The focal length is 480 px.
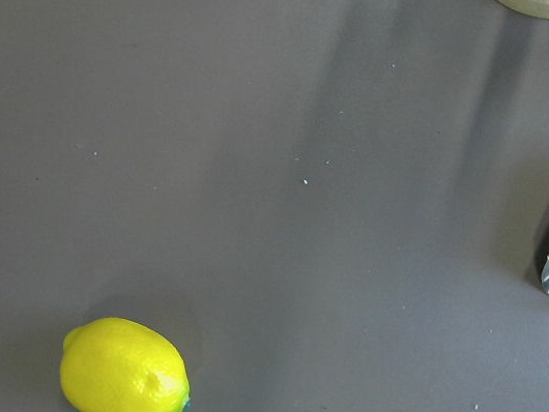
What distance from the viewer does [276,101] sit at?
38.1 centimetres

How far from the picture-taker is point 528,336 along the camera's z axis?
0.36m

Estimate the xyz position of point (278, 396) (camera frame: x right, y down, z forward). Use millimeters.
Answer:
(3, 140, 352)

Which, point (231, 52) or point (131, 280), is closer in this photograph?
point (131, 280)

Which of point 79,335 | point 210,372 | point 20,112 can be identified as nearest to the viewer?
point 79,335

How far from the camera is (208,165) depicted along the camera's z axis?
1.227 feet

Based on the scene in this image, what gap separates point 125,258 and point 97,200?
51mm

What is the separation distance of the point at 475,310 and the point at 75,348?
0.28 m

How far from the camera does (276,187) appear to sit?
37.2cm

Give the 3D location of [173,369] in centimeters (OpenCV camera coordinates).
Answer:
(-6.6, 10.7, 31.6)

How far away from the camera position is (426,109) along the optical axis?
1.248 ft

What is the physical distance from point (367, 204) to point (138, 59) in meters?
0.22

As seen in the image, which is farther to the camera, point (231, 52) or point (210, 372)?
point (231, 52)

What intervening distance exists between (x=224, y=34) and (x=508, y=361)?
334 mm

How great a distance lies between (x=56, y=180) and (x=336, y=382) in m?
0.26

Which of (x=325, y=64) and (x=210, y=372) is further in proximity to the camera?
(x=325, y=64)

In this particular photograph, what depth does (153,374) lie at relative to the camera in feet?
1.00

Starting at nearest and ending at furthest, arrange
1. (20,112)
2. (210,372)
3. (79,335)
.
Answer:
(79,335) → (210,372) → (20,112)

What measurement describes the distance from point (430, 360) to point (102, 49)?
35.3 centimetres

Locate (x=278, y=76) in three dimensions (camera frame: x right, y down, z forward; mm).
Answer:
(3, -105, 383)

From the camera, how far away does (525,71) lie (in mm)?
385

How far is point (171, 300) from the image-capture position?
1.183ft

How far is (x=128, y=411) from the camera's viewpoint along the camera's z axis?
301 millimetres
